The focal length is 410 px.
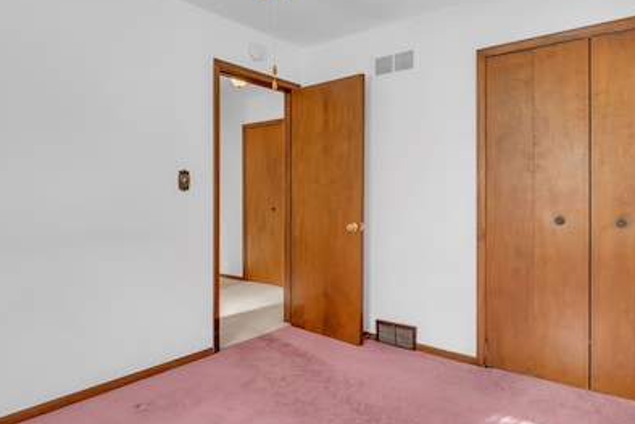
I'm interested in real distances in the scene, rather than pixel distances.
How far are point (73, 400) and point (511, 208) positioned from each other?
2.89m

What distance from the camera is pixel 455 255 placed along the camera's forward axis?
114 inches

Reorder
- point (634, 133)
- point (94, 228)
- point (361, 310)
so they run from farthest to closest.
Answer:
point (361, 310) → point (94, 228) → point (634, 133)

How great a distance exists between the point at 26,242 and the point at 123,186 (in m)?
0.59

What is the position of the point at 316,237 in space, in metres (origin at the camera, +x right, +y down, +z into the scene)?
(0.02, 0.21, 3.58)

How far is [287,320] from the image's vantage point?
154 inches

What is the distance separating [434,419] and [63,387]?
2.08 metres

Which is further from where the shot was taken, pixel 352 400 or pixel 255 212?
pixel 255 212

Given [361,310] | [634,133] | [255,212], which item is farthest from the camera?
[255,212]

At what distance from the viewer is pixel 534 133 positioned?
249 cm

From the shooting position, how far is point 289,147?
3846 mm

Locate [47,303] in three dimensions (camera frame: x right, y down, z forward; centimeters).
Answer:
(-148, 50, 246)

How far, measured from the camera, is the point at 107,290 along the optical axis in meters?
2.69

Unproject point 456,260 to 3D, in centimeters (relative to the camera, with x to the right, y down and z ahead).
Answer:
(102, 34, 289)

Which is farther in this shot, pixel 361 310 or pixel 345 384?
pixel 361 310

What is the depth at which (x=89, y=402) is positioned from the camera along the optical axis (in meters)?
2.56

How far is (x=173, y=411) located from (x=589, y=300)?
8.12 feet

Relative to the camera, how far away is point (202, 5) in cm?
304

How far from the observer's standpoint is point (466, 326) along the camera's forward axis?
2859mm

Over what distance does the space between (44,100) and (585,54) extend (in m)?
3.15

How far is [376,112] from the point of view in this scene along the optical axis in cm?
331

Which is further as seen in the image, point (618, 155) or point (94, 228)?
point (94, 228)

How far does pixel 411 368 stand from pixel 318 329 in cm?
101
